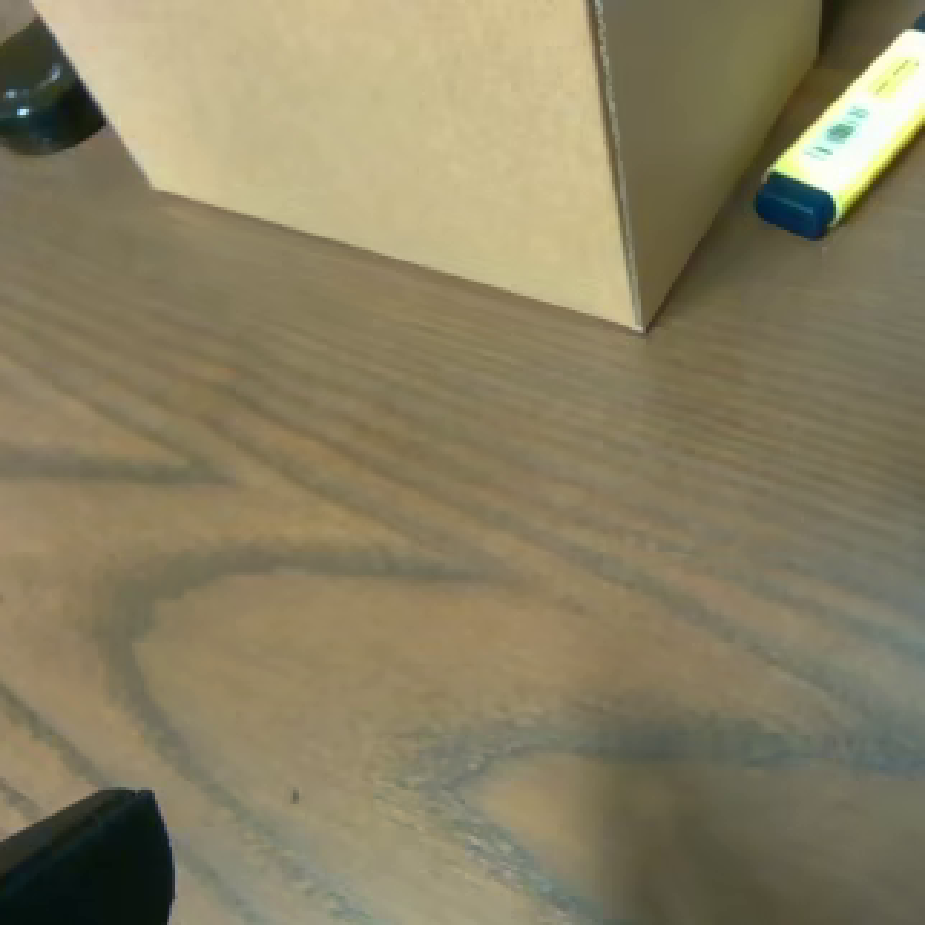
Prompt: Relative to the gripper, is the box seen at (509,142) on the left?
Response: Yes.

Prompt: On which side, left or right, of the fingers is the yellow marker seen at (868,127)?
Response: Going by the photo, right.

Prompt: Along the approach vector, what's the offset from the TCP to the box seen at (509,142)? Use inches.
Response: Around 6.3 in forward.

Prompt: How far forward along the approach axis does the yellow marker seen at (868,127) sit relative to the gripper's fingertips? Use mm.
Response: 218 mm along the approach axis.

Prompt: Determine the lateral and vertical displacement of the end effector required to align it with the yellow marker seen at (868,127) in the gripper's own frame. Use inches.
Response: It's 3.1 in right and 2.4 in up.

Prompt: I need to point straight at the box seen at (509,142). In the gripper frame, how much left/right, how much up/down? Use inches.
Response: Shift 0.8 in left and 2.4 in up.

